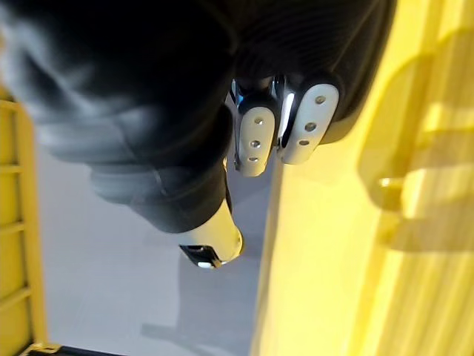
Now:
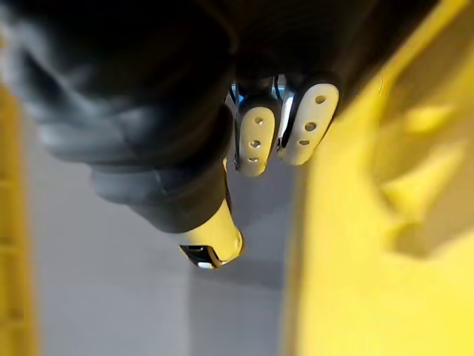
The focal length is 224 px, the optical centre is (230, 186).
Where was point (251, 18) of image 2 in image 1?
on the gripper
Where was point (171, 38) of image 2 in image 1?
on the gripper
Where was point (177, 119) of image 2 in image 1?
on the gripper
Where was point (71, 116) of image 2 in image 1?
on the gripper
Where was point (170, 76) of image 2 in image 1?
on the gripper
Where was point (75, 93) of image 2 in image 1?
on the gripper
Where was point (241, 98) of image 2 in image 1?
on the gripper
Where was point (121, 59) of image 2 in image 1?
on the gripper
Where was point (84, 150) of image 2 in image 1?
on the gripper
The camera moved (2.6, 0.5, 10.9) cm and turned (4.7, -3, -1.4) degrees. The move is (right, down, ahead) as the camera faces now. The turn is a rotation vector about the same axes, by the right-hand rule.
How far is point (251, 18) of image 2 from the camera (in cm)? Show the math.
Same point in image 1: it moves with the camera, so can't triangulate
Depth by eye ≈ 5.2 cm
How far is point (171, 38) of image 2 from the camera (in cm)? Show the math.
Same point in image 1: it moves with the camera, so can't triangulate
Depth by eye ≈ 4.0 cm
